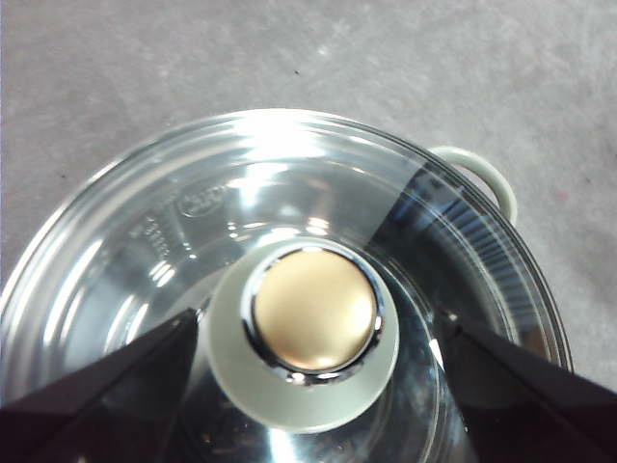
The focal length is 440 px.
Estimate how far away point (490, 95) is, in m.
0.458
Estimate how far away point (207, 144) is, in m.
0.227
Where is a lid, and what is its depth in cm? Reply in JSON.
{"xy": [247, 211], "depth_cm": 26.1}
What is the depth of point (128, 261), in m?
0.230
